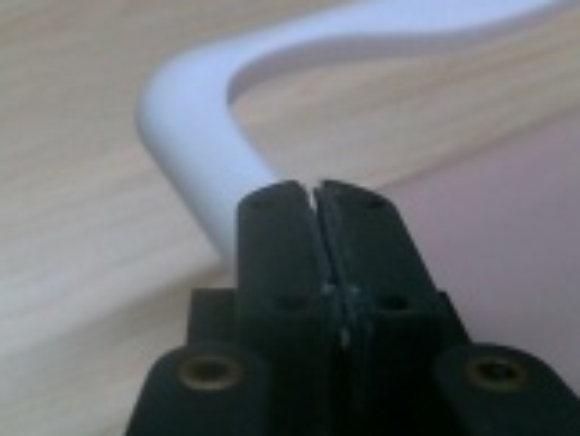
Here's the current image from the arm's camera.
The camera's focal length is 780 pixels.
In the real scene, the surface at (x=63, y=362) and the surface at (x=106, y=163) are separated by 9.2 cm, point to point.
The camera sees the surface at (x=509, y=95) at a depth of 43.2 cm.
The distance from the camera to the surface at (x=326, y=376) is 8.3 cm.
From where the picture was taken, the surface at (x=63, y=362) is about 33.0 cm away.
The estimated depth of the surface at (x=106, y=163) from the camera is 35.7 cm.
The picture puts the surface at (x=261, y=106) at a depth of 38.7 cm.
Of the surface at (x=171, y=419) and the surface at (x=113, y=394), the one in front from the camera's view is the surface at (x=171, y=419).
